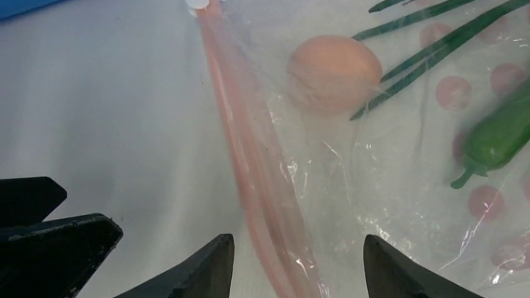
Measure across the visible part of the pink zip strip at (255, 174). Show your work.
Real size: about 3.5 cm
Edges: (236, 180), (286, 165)
Apparent size = sqrt((286 - 236)^2 + (180 - 165)^2) = 52 px
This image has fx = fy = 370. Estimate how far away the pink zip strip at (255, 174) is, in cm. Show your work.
Depth = focal length * real size / apparent size = 370 * 3.5 / 52 = 24.9 cm
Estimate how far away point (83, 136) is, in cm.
24.1
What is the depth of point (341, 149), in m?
0.246
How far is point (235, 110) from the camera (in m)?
0.246
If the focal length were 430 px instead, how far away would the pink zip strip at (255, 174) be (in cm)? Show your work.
Depth = focal length * real size / apparent size = 430 * 3.5 / 52 = 28.9 cm
